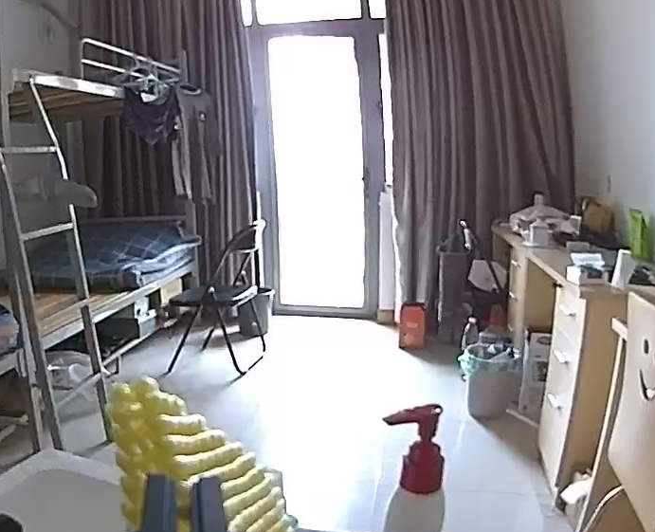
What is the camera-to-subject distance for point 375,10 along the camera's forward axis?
3736 millimetres

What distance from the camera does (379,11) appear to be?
3.731m

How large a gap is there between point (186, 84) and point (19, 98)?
1.489 m

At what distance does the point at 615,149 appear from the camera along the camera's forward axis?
274.6 centimetres

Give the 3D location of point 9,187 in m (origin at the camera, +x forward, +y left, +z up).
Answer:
(1.672, 1.011, 0.282)

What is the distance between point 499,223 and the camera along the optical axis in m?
3.561

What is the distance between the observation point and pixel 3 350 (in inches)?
69.92

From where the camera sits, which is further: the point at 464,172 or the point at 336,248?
the point at 336,248

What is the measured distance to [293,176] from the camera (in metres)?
3.991

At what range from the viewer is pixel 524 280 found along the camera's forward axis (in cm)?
256.2

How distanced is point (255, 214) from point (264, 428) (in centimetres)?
182.5

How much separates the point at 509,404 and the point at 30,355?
6.800 ft

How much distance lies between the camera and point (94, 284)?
9.684 ft

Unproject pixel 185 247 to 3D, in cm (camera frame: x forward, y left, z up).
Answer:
(358.4, 88.8, 12.4)

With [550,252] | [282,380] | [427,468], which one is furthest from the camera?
[282,380]

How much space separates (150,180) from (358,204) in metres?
1.447

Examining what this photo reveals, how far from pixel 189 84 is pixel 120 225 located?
1072 mm

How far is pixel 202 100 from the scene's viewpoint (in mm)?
3604

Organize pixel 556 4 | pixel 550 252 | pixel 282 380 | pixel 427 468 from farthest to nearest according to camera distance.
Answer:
pixel 556 4, pixel 282 380, pixel 550 252, pixel 427 468

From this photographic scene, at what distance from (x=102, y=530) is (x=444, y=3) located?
12.552 feet

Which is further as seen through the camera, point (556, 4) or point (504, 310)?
point (556, 4)

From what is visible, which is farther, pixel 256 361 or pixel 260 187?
pixel 260 187

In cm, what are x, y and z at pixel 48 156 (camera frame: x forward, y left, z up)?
(208.5, 107.3, 45.9)
